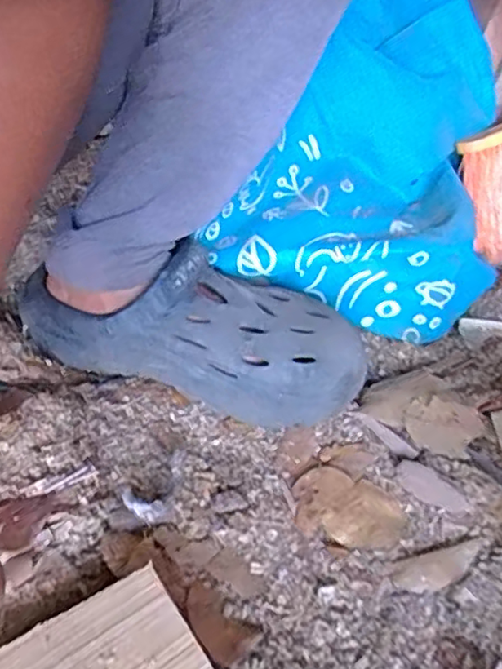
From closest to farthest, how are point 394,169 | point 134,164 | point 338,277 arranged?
point 134,164 < point 338,277 < point 394,169

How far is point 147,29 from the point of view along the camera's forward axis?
367 mm

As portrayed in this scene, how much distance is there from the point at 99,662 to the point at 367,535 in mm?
170

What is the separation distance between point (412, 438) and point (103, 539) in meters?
0.216

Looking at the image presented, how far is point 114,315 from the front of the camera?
429mm

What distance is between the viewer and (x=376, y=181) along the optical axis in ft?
1.866

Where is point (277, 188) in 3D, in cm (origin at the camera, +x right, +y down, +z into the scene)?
(2.5, -13.7, 54.5)

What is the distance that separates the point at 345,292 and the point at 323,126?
0.537 ft

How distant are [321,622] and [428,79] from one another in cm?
51.8

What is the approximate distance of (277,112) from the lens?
399mm

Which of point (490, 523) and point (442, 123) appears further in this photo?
point (442, 123)

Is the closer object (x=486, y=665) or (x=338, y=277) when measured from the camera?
(x=486, y=665)

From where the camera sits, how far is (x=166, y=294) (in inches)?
16.21

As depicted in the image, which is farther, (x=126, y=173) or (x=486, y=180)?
(x=486, y=180)

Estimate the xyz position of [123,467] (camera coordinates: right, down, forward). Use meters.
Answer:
(-0.084, 0.087, 0.402)

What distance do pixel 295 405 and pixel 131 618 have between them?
6.56 inches

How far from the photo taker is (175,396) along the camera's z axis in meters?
0.459

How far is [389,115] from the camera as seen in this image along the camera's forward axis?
0.584 m

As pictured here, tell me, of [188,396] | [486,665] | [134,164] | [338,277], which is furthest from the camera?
[338,277]

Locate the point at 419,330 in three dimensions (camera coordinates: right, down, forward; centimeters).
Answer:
(14.6, -0.4, 52.1)

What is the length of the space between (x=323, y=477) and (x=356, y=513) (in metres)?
0.032

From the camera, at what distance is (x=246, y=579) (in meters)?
0.352

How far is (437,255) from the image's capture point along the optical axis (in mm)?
487
